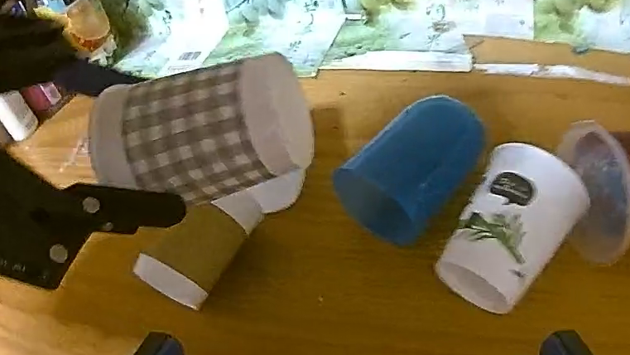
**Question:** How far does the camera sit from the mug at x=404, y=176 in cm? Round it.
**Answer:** around 32 centimetres

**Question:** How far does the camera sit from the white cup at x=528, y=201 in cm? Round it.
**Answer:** around 28 centimetres

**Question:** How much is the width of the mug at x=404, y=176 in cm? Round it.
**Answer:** around 6 centimetres

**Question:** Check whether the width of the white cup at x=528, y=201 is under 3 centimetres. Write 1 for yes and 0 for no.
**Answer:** 0

